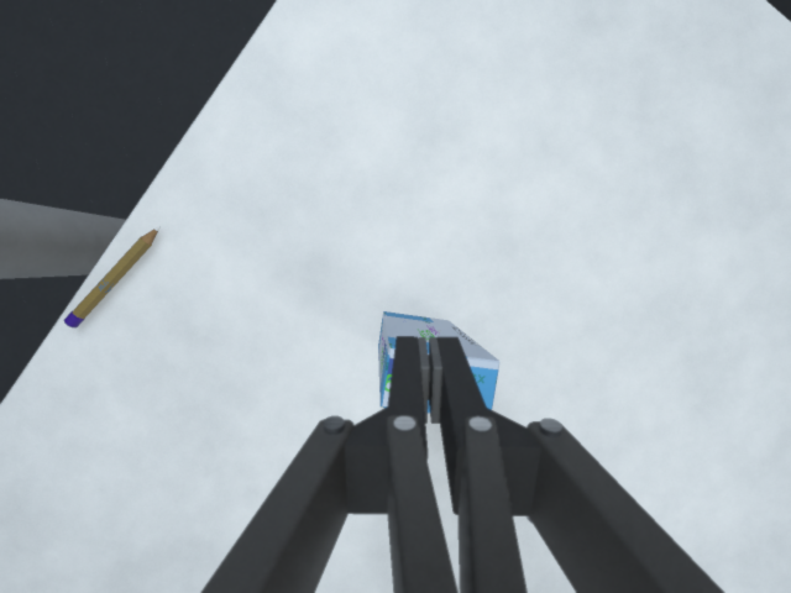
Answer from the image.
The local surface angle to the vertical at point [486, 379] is 90 degrees.
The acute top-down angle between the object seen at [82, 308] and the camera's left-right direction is 47 degrees.
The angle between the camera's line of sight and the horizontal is 85 degrees.
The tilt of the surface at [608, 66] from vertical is 90 degrees.
